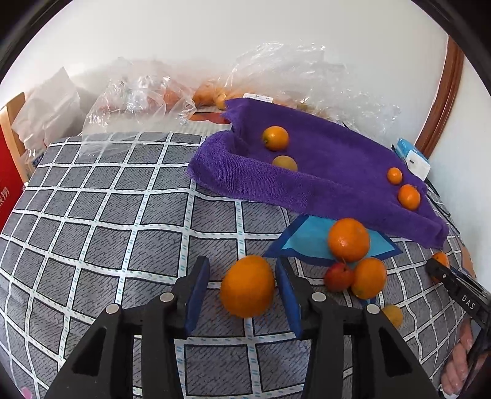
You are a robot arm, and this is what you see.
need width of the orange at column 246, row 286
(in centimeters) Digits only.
3.0
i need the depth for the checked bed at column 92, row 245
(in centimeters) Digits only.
11.1
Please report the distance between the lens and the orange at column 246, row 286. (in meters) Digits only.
0.093
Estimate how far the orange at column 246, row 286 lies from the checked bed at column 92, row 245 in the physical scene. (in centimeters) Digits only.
12.1
